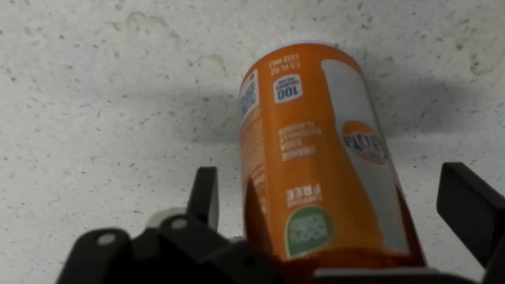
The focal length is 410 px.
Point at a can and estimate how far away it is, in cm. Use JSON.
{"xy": [320, 162], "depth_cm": 13.1}
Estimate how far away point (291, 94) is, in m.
0.15
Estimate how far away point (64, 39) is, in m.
0.17
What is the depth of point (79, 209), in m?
0.26
